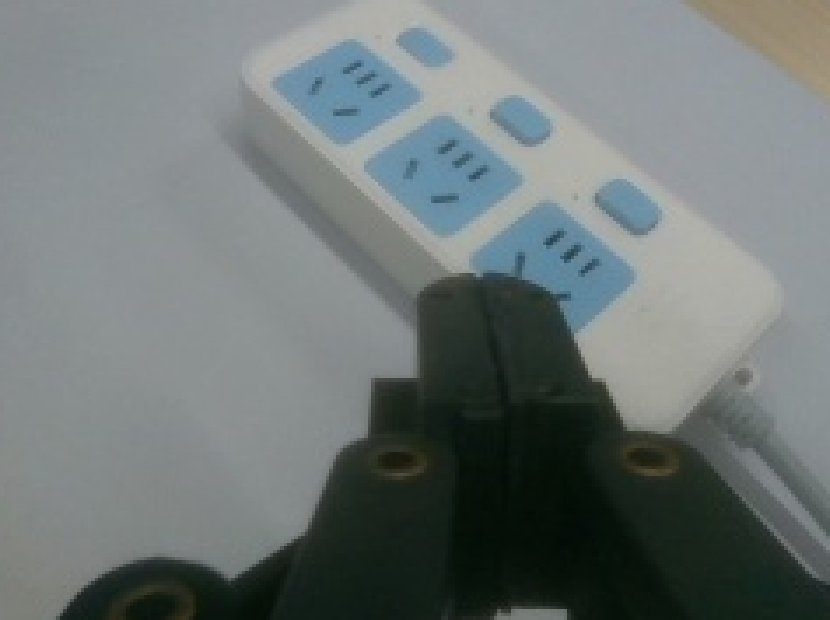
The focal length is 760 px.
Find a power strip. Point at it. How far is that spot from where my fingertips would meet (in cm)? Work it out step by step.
Where the fingertips would meet: pixel (472, 331), depth ≈ 11.2 cm
Power strip: pixel (460, 176), depth ≈ 22.0 cm
Forward = object depth − fingertip depth = 22.0 − 11.2 = 10.8 cm
Right of the fingertips ≈ 0.5 cm
Down from the fingertips ≈ -3.8 cm
Straight-line distance = √(forward² + right² + down²) = √(10.8² + 0.5² + (-3.8)²) = 11.5 cm
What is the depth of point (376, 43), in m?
0.25
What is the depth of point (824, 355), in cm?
23.7
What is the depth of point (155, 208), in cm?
23.8
